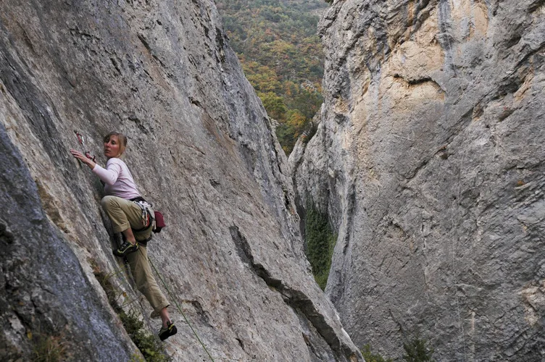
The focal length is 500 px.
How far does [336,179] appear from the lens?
2266cm

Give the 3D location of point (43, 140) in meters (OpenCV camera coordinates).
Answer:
(-1.93, -0.34, 4.21)

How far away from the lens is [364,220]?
19250 millimetres

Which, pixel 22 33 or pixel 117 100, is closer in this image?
pixel 22 33

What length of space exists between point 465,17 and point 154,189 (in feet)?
46.9

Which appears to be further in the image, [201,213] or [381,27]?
[381,27]

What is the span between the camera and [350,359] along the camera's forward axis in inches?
374

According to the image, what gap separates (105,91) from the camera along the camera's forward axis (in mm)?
6359

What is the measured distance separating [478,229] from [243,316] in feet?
35.5

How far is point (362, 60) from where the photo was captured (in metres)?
20.2

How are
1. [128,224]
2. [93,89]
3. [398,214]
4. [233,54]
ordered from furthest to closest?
[398,214]
[233,54]
[93,89]
[128,224]

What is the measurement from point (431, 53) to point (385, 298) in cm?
879

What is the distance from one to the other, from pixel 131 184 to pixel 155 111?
2.55 m

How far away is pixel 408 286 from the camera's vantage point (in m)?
17.0

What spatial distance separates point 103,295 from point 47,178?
3.15 feet

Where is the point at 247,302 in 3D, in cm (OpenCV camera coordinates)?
(-35, 169, 697)

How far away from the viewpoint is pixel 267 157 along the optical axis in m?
11.7

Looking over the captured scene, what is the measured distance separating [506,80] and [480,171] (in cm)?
278

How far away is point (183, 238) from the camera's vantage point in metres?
6.29

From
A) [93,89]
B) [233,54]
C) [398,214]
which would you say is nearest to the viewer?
[93,89]

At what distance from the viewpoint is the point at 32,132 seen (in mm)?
4059

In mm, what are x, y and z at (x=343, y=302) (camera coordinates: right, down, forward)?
(2776, 4720, 19500)

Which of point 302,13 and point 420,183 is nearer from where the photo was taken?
point 420,183
